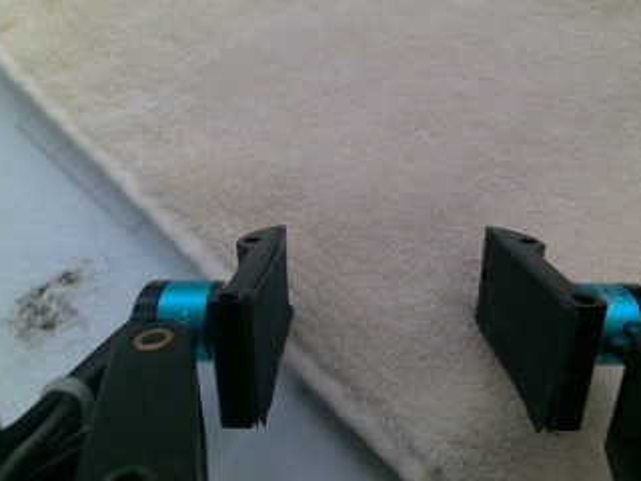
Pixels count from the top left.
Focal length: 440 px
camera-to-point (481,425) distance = 10.0cm.
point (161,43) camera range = 17.8cm.
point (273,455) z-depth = 10.1cm.
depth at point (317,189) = 13.6cm.
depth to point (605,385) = 8.5cm.
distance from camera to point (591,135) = 13.8cm.
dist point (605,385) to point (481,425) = 2.9cm.
